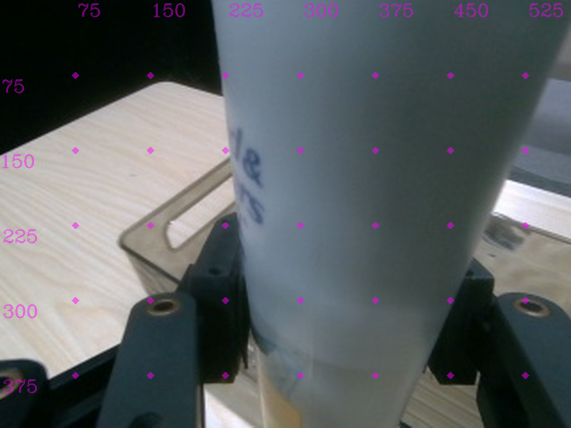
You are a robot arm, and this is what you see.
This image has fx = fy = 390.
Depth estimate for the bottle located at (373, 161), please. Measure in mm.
Roughly 42 mm.
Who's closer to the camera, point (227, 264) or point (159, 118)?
Point (227, 264) is closer.
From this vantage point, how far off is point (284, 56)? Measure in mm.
Looks like 38 mm.
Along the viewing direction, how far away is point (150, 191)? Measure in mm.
That's 415 mm.
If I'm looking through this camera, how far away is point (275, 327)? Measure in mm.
Roughly 68 mm from the viewpoint.
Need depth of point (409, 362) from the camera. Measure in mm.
It's 70 mm away.
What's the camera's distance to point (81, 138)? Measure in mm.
About 506 mm.
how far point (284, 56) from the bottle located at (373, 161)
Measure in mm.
They're about 14 mm apart.
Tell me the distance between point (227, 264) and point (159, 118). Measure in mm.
Roughly 506 mm.
